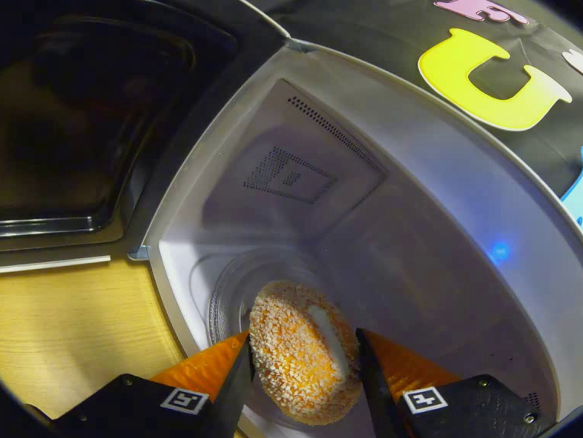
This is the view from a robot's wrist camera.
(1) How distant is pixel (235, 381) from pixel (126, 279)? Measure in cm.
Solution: 15.6 cm
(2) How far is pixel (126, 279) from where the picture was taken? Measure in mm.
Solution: 177 mm
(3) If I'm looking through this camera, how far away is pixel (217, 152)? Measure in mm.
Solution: 146 mm
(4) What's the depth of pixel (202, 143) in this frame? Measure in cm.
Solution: 14.5 cm
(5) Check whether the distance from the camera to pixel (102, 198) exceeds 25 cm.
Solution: No
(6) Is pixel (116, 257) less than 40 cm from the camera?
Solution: Yes
